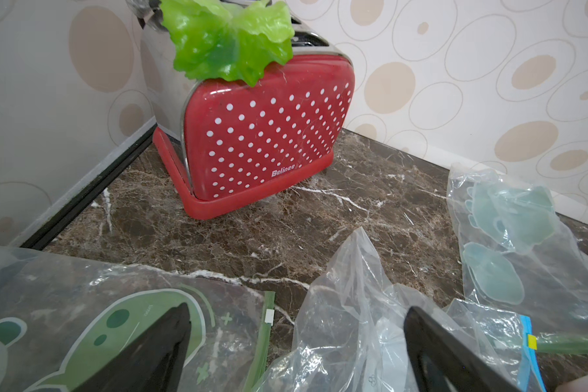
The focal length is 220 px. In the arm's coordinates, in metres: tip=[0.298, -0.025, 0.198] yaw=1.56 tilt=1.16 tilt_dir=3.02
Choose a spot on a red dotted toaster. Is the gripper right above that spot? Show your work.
Red dotted toaster: at (256, 136)
Going straight down, the gripper lands at: (250, 359)
Error right in the picture: about -0.028 m (measured parallel to the ground, though from here the point appears right of the landing spot)
Error up in the picture: about 0.186 m
Picture right, in the arm's axes = (cos(yaw), sin(yaw)) = (cos(1.56), sin(1.56)) = (0.011, 1.000)
Picture up, in the arm's axes = (-sin(yaw), cos(yaw)) = (-1.000, 0.011)
Move = error right * picture right + error up * picture up = -0.028 * (0.011, 1.000) + 0.186 * (-1.000, 0.011) = (-0.186, -0.026) m
Target = tip + move = (0.298, -0.025) + (-0.186, -0.026) = (0.112, -0.051) m
Length of the move = sqrt((-0.186)^2 + (-0.026)^2) = 0.188 m
Lined up (within 0.02 m)? 0.188 >= 0.02, so no
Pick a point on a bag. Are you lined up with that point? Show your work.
Bag: at (66, 309)
Going straight down, the gripper lands at: (250, 359)
Error right in the picture: about -0.193 m
Error up in the picture: about 0.037 m
Picture right, in the arm's axes = (cos(yaw), sin(yaw)) = (cos(1.56), sin(1.56)) = (0.011, 1.000)
Picture up, in the arm's axes = (-sin(yaw), cos(yaw)) = (-1.000, 0.011)
Move = error right * picture right + error up * picture up = -0.193 * (0.011, 1.000) + 0.037 * (-1.000, 0.011) = (-0.039, -0.193) m
Target = tip + move = (0.298, -0.025) + (-0.039, -0.193) = (0.259, -0.218) m
Length of the move = sqrt((-0.039)^2 + (-0.193)^2) = 0.197 m
Lined up (within 0.02 m)? 0.197 >= 0.02, so no
